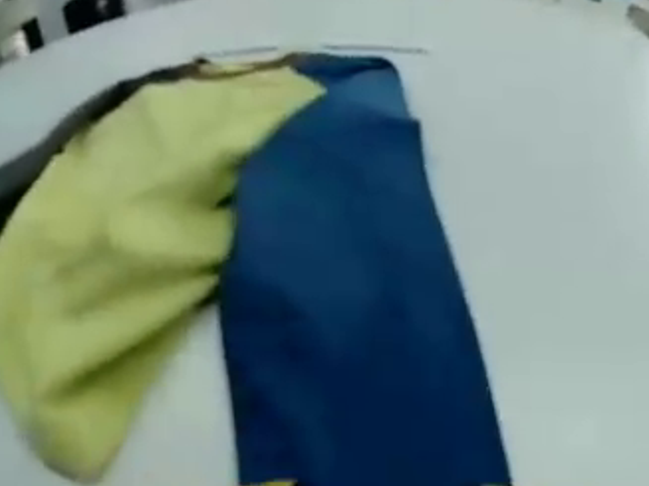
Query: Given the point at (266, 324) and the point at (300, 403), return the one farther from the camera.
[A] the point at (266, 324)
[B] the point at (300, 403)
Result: A
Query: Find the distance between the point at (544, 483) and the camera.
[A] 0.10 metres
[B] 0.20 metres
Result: A
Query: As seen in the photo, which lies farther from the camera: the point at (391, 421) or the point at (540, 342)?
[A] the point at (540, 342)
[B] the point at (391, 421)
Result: A
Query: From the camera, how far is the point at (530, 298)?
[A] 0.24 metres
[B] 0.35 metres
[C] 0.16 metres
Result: C
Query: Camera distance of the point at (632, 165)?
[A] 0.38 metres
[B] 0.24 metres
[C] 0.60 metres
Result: B
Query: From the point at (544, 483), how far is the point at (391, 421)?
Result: 0.05 metres
